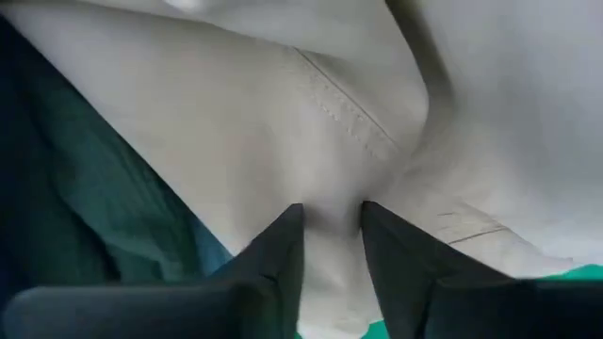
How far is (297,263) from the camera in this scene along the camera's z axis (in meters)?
0.087

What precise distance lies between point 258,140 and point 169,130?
0.115ft

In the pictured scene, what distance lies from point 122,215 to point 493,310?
0.435 ft

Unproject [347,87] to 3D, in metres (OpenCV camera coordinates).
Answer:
(0.015, -0.028, 0.103)

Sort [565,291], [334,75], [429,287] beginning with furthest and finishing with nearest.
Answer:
[334,75], [429,287], [565,291]

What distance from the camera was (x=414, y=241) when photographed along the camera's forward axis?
0.241ft

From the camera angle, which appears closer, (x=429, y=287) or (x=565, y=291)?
(x=565, y=291)

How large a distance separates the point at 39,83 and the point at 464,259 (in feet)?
0.525

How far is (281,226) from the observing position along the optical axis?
0.082 m

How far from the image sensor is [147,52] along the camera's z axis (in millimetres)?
108

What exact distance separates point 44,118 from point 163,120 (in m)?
0.053

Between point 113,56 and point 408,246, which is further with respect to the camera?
point 113,56

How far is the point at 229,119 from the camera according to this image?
0.115 m

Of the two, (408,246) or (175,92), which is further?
(175,92)

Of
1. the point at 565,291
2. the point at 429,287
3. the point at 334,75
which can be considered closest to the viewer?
the point at 565,291

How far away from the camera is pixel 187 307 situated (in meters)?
0.034

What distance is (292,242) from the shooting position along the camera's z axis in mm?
76

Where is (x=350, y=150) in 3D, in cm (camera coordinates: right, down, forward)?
(1.7, -0.7, 10.7)

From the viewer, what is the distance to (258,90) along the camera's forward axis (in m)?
0.110

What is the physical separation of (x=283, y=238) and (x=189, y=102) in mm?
68

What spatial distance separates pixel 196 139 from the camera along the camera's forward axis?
0.119 meters

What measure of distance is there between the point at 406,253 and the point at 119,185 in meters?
0.116

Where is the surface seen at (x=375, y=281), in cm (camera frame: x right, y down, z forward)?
(2.3, 3.4, 9.4)
